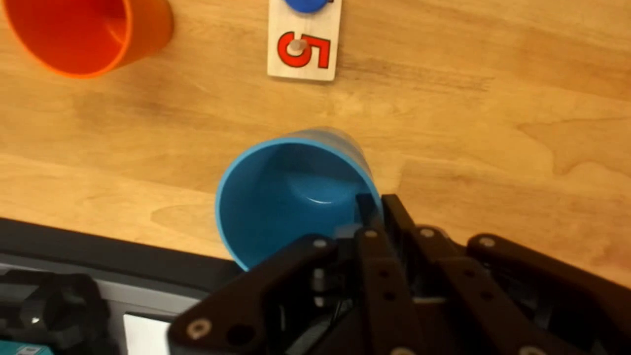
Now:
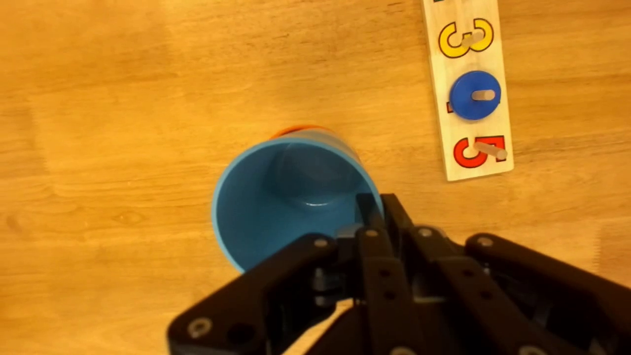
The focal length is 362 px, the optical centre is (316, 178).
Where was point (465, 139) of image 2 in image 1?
[292, 33]
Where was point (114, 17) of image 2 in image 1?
out of view
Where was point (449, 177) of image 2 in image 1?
[269, 71]
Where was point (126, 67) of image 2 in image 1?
out of view
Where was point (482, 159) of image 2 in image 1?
[305, 61]
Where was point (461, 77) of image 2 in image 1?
out of view
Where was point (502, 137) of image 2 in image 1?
[328, 41]
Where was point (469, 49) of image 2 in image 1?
out of view
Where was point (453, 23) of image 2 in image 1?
out of view
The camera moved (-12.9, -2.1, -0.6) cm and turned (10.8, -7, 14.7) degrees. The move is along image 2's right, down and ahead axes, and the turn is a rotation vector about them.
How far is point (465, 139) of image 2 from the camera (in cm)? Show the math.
In image 1: (292, 33)
Lens distortion: small
Corrected for the turn = (292, 33) rotated by (-10.8, 7, -14.7) degrees = (311, 112)
Shift in x = 311 − 465 = -154 px
Pixels from centre = 311 − 316 = -5 px
Depth = (focal length × move right − pixels from centre × move ahead) / shift = (362 × (-12.9) − (-5) × (-0.6)) / (-154) = (-4669.8 − 3) / (-154) = -4672.8 / (-154) = 30.3 cm
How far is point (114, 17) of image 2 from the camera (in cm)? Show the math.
In image 1: out of view, so can't triangulate
Depth ≈ 32.9 cm
